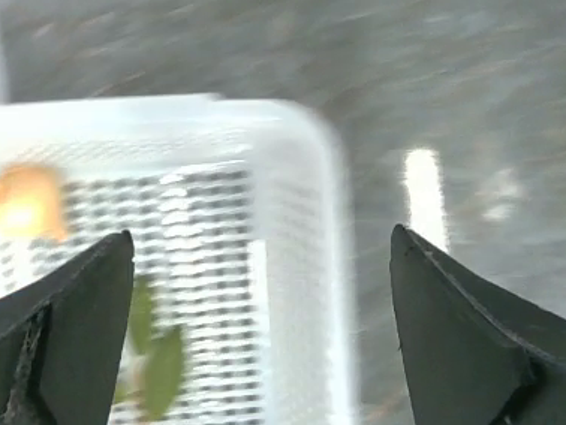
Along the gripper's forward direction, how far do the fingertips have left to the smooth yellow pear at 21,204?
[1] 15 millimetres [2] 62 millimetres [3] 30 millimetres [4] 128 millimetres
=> [4] 128 millimetres
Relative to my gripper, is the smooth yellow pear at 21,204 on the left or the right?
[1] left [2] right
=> [1] left
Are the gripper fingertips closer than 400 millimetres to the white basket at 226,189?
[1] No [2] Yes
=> [2] Yes
